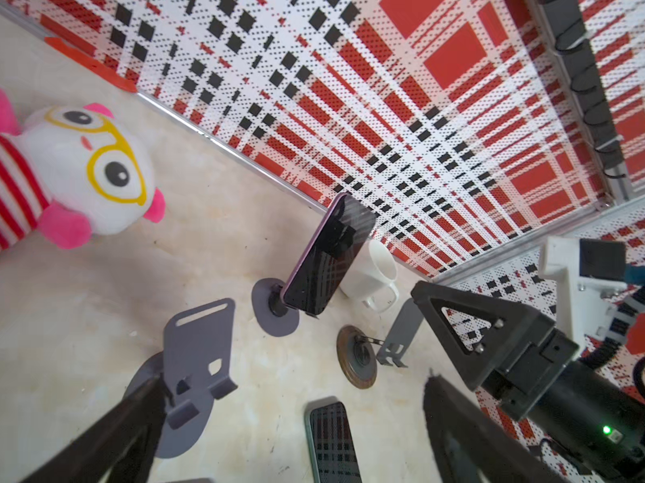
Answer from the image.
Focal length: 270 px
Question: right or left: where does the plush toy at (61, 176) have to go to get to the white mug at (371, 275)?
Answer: right

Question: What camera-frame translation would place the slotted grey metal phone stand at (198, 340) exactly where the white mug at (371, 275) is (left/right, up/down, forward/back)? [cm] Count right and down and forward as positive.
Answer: [20.6, -1.3, 26.7]

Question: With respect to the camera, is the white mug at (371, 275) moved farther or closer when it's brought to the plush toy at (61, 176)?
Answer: closer

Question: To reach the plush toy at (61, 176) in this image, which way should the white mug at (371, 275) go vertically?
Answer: up

